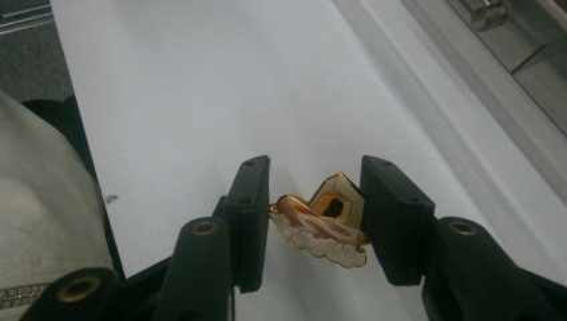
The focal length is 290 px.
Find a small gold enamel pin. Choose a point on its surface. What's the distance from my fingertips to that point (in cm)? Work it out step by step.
Where the fingertips would meet: at (306, 177), depth ≈ 11.2 cm
Small gold enamel pin: at (317, 224), depth ≈ 8.3 cm
Forward = object depth − fingertip depth = 8.3 − 11.2 = -2.9 cm
Right of the fingertips ≈ 0.1 cm
Down from the fingertips ≈ 1.2 cm
Total distance = √(forward² + right² + down²) = √((-2.9)² + 0.1² + 1.2²) = 3.1 cm
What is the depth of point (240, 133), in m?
0.148
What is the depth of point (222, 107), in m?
0.153
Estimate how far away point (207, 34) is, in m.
0.170
